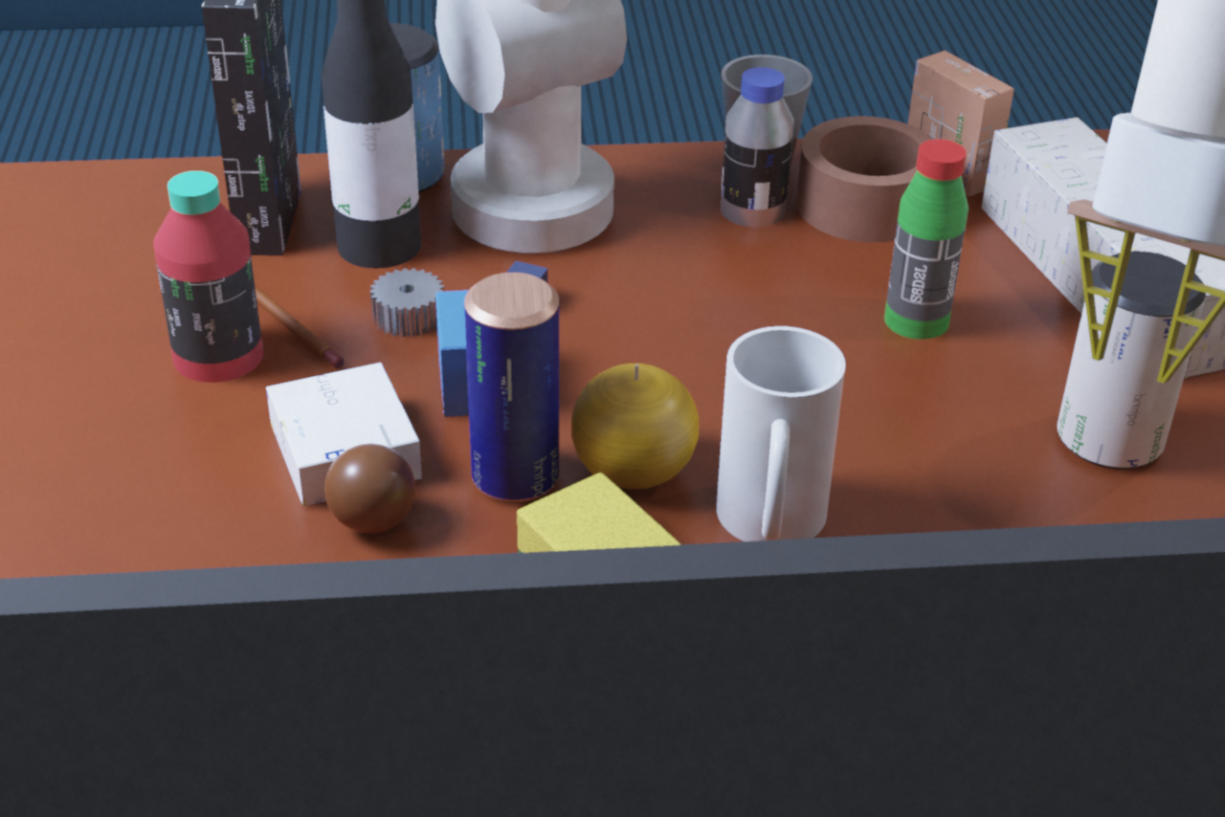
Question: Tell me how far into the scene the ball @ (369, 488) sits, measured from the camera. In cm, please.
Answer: 98.6 cm

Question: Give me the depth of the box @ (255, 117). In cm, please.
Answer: 118.0 cm

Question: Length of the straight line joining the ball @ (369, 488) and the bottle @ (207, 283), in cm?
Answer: 19.4 cm

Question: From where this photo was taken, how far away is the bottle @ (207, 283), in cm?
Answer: 108.5 cm

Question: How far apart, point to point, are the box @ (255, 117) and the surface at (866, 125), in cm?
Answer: 45.4 cm

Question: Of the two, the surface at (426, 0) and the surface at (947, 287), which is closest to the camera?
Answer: the surface at (947, 287)

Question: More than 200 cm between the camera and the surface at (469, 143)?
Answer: yes

